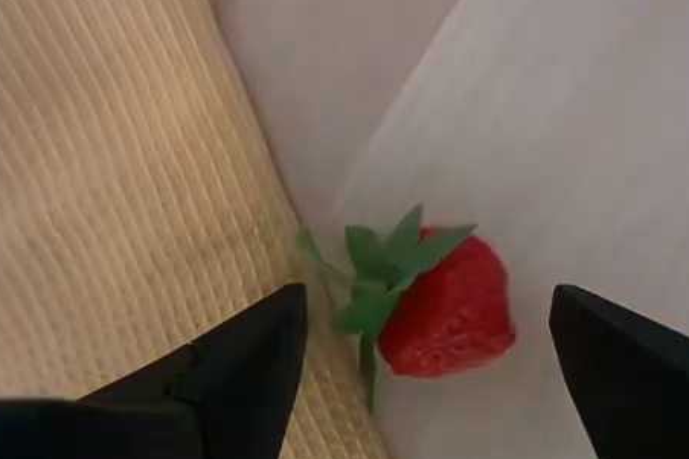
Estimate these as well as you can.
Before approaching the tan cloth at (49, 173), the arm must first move eighty-two millimetres to the left and twenty-eight millimetres up.
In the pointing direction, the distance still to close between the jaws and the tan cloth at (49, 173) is ten millimetres.
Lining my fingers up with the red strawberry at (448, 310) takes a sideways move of seven millimetres to the right.
